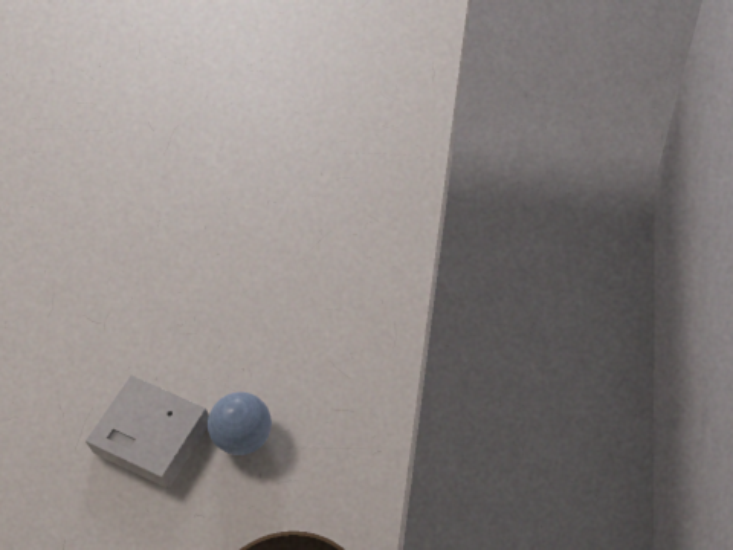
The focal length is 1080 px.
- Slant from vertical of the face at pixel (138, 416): 90 deg
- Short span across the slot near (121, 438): 0.4 inches
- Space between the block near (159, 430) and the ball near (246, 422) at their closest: 0.3 inches
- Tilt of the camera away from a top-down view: 32 deg
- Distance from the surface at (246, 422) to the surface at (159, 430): 3.0 inches
